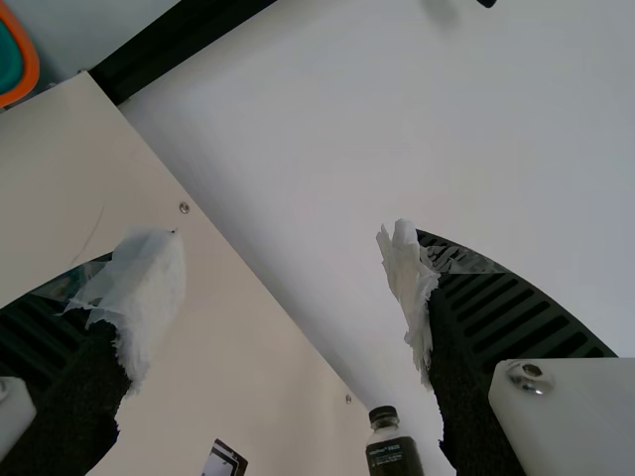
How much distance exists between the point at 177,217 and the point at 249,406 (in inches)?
9.58

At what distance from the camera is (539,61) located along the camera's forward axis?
33.8cm

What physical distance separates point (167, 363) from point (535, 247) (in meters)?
0.431

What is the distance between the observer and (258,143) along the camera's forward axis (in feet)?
1.478

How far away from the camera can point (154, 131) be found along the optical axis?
1.537ft

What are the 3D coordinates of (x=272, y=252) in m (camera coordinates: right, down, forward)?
(-0.064, 0.029, 0.554)

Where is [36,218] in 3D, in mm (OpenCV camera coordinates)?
(-231, -11, 315)

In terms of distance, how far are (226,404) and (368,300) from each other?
0.800 feet

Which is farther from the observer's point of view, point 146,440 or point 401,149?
point 401,149

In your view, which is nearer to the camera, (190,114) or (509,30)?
(509,30)

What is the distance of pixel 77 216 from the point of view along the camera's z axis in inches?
13.51

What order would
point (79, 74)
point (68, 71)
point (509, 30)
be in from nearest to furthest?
point (509, 30)
point (79, 74)
point (68, 71)

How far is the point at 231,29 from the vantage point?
0.353m

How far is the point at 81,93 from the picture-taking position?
372mm

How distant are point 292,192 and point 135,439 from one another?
0.305 metres

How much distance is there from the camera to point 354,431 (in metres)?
0.651

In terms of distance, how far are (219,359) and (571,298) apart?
0.441m

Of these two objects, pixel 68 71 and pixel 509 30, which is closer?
pixel 509 30

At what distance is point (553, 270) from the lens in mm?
468

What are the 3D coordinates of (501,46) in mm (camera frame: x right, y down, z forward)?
(162, -163, 337)

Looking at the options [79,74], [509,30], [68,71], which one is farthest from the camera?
[68,71]

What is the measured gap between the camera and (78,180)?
351 mm

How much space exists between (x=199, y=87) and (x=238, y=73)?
0.051m
